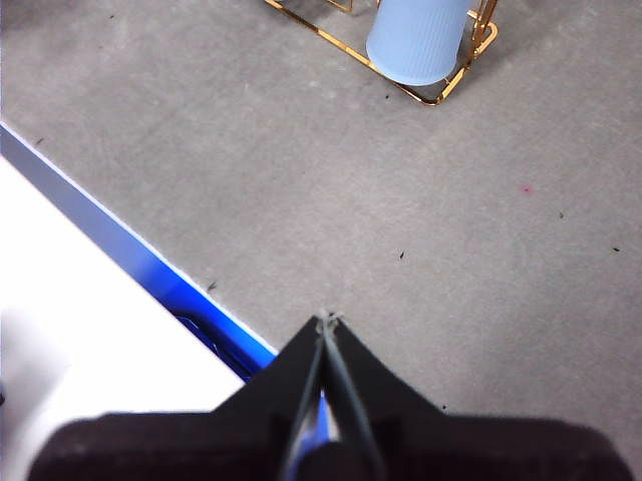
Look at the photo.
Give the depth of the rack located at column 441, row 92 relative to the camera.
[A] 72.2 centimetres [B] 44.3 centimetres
[B]
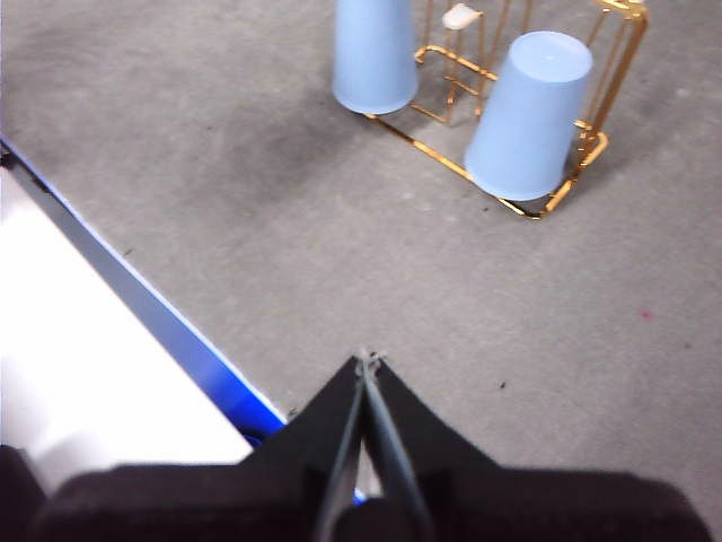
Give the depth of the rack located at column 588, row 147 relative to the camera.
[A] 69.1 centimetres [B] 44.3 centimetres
[B]
